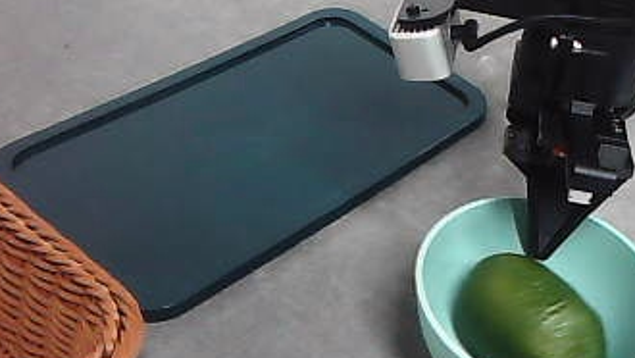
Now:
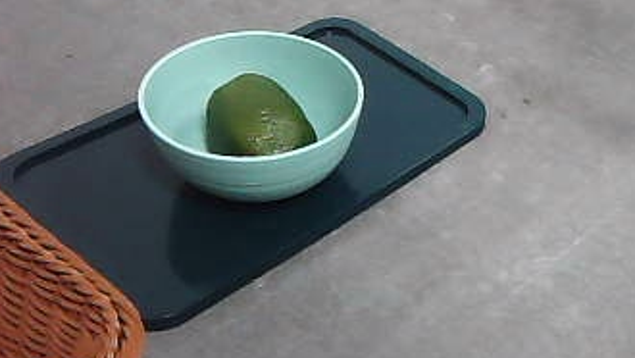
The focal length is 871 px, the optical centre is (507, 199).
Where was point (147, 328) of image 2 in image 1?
[146, 319]
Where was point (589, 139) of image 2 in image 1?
hidden
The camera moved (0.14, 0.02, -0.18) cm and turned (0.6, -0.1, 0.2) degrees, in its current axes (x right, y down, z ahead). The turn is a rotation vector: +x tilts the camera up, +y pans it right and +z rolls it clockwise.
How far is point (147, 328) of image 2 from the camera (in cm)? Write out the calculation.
Same point in image 1: (146, 319)
Lens distortion: small
With the camera's turn undone = (146, 319) rotated by (-0.6, 0.1, -0.2) degrees = (148, 329)
Shift in x = 148 - 147 = 1 px, too small to triangulate
Depth ~ 43.8 cm
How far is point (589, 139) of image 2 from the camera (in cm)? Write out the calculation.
Same point in image 1: hidden, so can't triangulate
Depth ~ 58.7 cm
